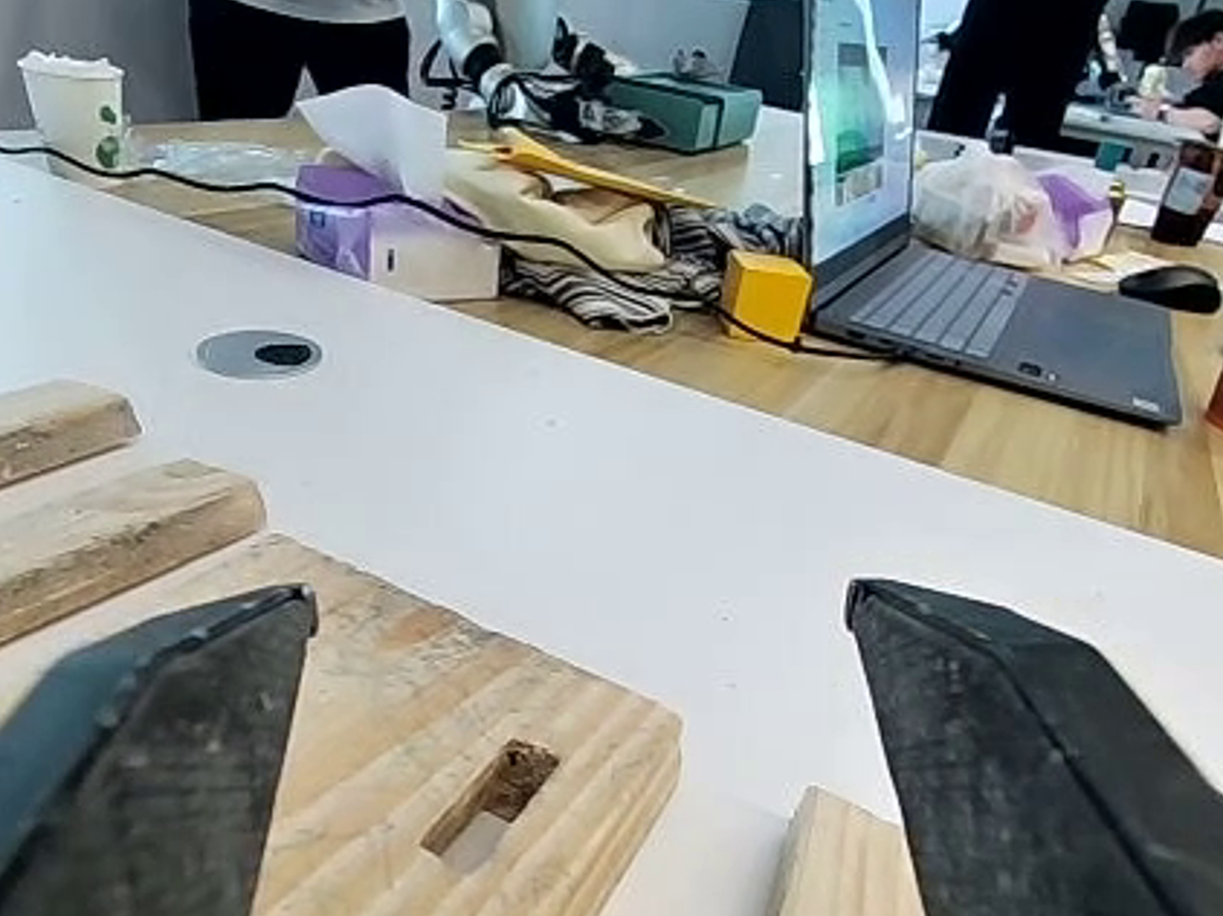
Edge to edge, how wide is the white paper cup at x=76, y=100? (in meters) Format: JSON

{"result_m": 0.072}

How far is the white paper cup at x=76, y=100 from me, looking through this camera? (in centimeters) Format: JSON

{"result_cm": 70.7}

